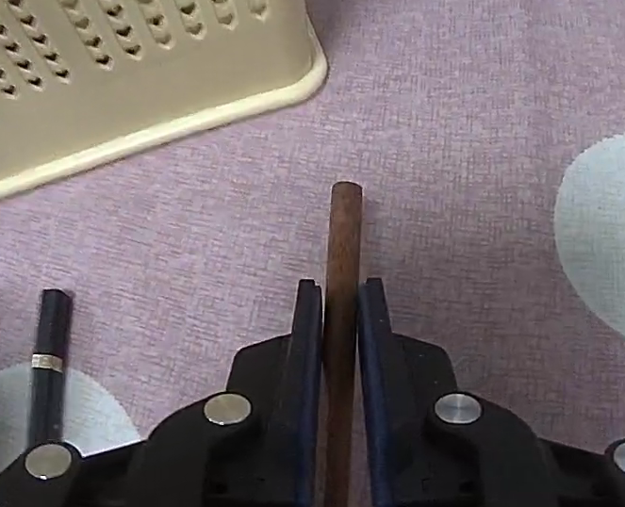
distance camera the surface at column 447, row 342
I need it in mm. 138 mm
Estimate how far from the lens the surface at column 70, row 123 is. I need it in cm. 16.0 cm
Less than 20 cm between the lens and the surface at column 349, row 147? Yes
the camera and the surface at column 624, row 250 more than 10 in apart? No
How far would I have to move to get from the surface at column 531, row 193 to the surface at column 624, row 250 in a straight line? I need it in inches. 1.2 in
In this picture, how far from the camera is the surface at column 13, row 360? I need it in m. 0.151 m
